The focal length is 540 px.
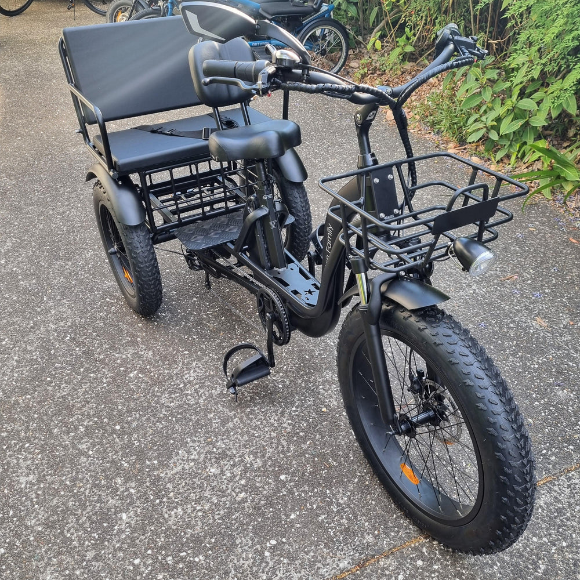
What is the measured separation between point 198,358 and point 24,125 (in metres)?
3.96

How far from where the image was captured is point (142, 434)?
2.25 metres

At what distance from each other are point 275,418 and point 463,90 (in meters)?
3.25

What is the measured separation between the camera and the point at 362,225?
1.46 metres

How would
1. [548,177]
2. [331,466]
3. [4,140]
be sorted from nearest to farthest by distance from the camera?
[331,466]
[548,177]
[4,140]

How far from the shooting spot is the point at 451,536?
1.70 meters

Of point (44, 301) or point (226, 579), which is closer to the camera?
point (226, 579)

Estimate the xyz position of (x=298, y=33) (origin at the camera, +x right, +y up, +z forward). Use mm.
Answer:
(96, 2923, 6156)

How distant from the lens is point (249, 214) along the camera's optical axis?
2.29 meters

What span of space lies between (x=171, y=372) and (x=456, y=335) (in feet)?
4.90

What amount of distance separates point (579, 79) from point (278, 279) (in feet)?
9.08

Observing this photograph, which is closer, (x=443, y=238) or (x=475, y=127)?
(x=443, y=238)

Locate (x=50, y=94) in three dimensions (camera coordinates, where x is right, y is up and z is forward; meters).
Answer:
(-2.65, 2.16, 5.96)

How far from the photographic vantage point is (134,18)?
6.53m

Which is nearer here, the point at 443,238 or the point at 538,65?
the point at 443,238

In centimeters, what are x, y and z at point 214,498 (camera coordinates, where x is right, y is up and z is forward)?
(-28, -77, 198)

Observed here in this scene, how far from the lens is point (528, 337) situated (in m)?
2.61

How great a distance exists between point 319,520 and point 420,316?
2.83ft

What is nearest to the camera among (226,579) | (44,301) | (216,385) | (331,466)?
(226,579)

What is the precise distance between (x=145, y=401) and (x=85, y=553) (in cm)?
71

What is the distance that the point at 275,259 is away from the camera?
2369 mm

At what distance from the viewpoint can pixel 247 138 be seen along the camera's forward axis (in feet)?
6.64

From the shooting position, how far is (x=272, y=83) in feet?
5.02
